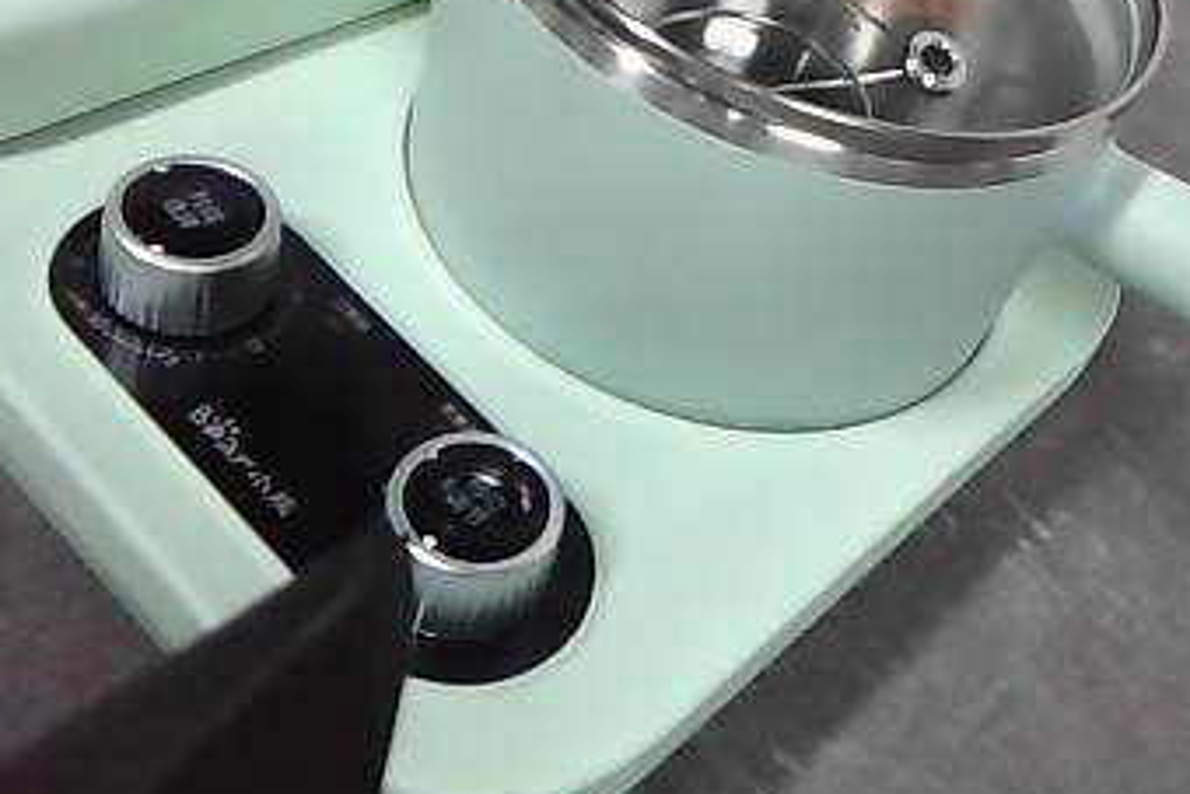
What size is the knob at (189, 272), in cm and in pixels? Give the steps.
Actual span ≈ 3.7 cm
Endpoints: (189, 159), (189, 337)
Span in the image = 337 - 159 = 178 px
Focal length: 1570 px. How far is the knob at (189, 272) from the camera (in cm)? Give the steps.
Depth = focal length × actual span / span in the image = 1570 × 3.7 / 178 = 32.6 cm
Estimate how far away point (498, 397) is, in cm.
33.3
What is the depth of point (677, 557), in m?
0.32
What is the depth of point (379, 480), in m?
0.31
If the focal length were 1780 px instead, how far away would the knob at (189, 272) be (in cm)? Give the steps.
Depth = focal length × actual span / span in the image = 1780 × 3.7 / 178 = 37.0 cm
